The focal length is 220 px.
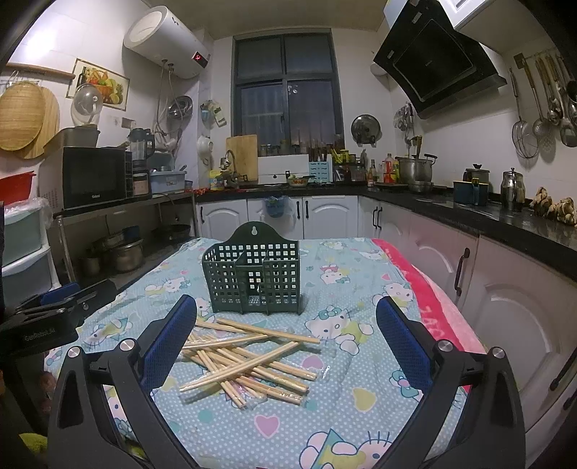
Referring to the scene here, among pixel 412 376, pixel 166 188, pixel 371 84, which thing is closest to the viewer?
pixel 412 376

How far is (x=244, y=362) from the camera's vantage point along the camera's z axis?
0.255 metres

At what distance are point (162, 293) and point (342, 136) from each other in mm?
2046

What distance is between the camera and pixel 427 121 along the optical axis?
125.5 cm

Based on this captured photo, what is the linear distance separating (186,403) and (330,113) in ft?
7.944

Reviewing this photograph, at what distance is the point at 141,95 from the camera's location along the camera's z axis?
1223 millimetres

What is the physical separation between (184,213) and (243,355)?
160.6 cm

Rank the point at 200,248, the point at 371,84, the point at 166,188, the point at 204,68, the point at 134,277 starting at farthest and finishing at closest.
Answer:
the point at 371,84 → the point at 204,68 → the point at 166,188 → the point at 134,277 → the point at 200,248

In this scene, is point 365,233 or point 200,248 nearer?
point 200,248

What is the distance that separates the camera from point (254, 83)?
79.62 inches

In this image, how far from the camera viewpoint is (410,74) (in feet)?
3.245

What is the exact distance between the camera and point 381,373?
230 mm

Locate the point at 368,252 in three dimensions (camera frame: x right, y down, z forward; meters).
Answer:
(0.262, 0.050, 0.672)

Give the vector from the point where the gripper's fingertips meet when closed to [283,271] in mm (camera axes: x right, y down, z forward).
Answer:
(-6, 23, 252)

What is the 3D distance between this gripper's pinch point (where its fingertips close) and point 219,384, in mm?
199

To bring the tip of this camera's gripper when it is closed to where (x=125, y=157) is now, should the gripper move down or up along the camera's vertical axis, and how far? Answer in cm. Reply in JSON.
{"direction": "up", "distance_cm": 43.8}

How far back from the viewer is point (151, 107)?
54.01 inches

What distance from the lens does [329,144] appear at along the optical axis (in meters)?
2.046

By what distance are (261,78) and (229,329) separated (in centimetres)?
250.9

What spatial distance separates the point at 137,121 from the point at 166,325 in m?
1.869

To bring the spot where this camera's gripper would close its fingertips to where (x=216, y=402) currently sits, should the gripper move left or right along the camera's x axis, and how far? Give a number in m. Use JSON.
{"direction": "left", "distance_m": 0.084}

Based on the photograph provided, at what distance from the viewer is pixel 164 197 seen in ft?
4.059

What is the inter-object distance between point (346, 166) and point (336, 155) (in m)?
0.134

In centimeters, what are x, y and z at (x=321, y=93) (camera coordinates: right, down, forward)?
(36.9, -152.1, 197.2)

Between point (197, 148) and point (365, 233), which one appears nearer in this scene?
point (365, 233)

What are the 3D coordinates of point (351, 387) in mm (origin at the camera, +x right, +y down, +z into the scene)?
(80, 184, 216)

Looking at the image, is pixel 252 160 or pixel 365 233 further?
pixel 252 160
